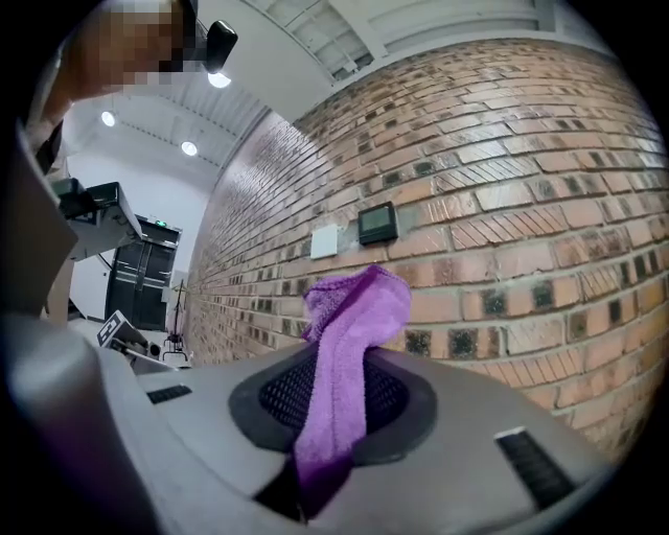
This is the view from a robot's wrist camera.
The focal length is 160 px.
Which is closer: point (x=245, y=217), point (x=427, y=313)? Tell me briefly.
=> Between point (x=245, y=217) and point (x=427, y=313), the lens is nearest to point (x=427, y=313).
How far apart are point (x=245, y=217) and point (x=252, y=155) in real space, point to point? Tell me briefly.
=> The 3D distance between point (x=245, y=217) and point (x=252, y=155) comes to 118.1 cm.
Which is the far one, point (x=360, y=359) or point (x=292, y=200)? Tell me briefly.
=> As for point (x=360, y=359) and point (x=292, y=200), the farther away is point (x=292, y=200).
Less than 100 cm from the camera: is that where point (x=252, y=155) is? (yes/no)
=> no
